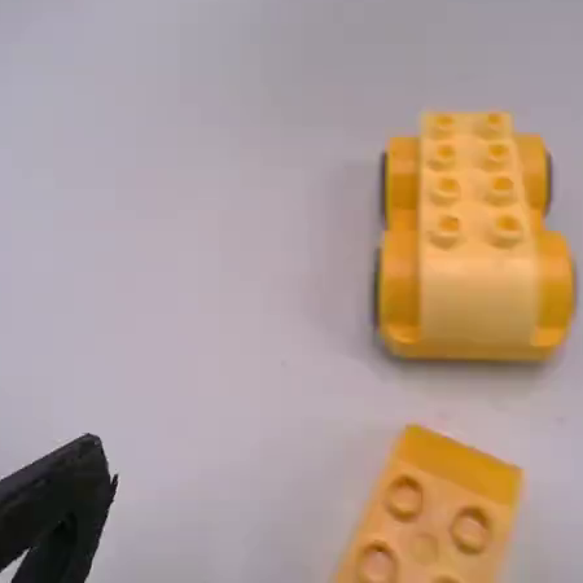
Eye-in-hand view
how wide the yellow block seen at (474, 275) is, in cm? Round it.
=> approx. 5 cm
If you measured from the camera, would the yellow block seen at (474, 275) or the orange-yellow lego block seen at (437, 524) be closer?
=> the orange-yellow lego block
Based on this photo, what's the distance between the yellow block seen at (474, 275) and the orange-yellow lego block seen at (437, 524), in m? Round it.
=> approx. 0.06 m
